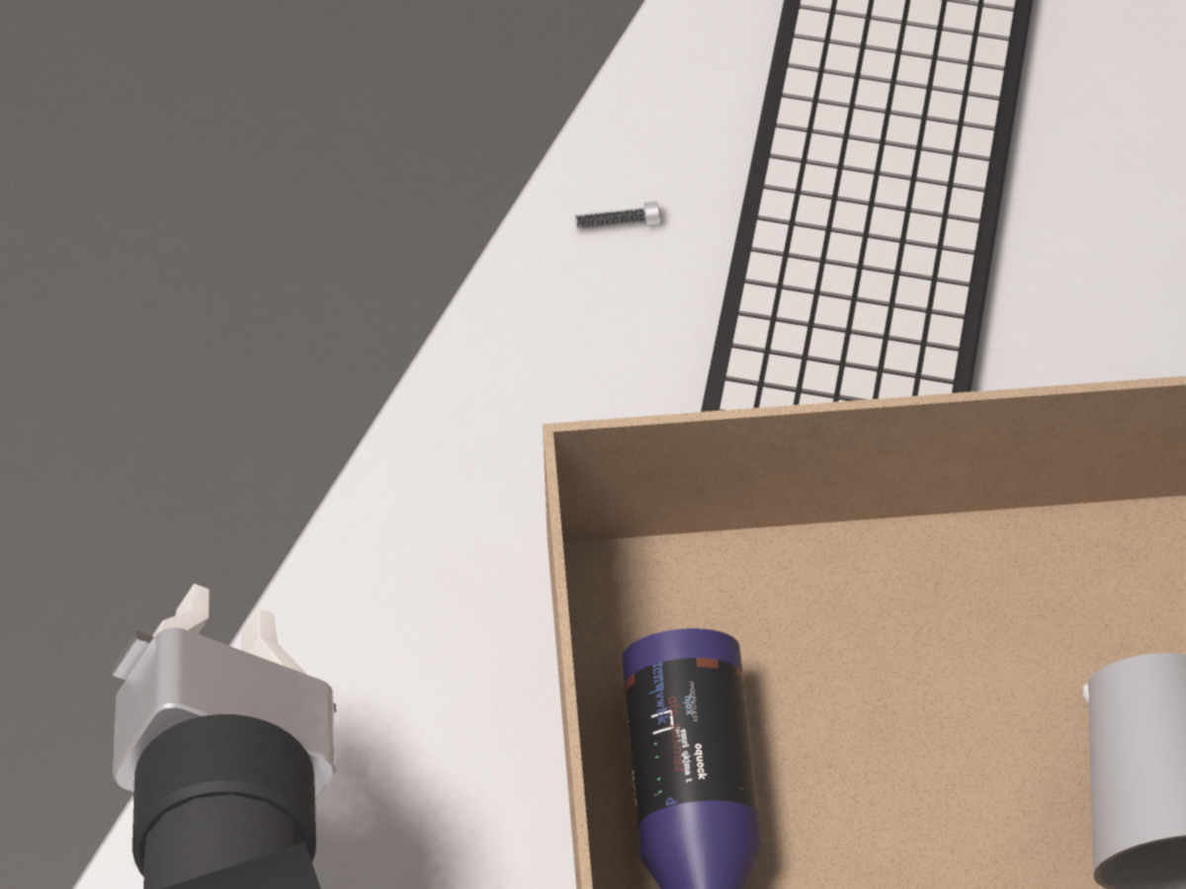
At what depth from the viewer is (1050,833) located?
1513mm

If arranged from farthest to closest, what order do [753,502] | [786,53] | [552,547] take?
[786,53]
[753,502]
[552,547]

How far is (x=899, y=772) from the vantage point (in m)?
1.527

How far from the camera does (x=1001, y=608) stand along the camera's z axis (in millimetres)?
1566

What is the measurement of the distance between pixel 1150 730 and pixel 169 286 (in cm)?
128.5

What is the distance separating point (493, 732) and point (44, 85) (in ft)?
4.161

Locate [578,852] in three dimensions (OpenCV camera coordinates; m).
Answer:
(-0.006, 0.175, 1.387)

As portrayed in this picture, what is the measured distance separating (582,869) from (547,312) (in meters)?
0.363

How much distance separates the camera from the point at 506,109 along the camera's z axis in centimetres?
265.0

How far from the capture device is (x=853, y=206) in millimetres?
1655

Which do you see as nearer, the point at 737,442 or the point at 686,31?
the point at 737,442

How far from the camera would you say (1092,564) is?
1576mm

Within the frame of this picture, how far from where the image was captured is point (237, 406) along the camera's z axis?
8.280 feet

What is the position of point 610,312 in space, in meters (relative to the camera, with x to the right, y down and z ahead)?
(0.009, -0.067, 1.646)

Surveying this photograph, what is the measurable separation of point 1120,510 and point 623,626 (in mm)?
252

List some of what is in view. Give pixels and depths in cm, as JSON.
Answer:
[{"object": "keyboard", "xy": [870, 202], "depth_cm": 165.9}]

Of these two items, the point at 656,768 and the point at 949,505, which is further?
the point at 949,505

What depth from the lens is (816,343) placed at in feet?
5.308
